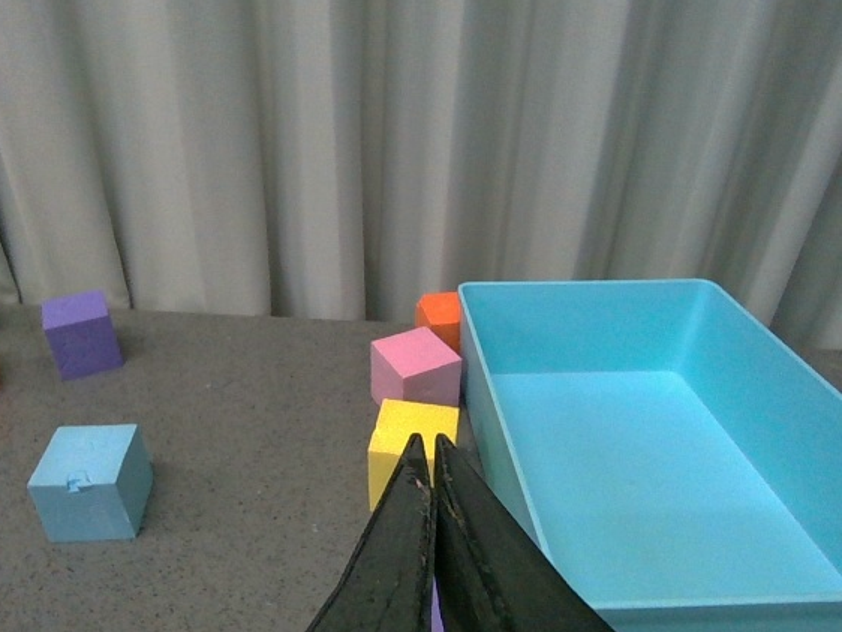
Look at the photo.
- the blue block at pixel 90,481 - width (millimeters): 87
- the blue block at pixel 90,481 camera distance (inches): 15
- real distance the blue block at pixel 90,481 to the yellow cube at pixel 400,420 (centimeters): 21
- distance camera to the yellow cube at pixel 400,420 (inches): 17
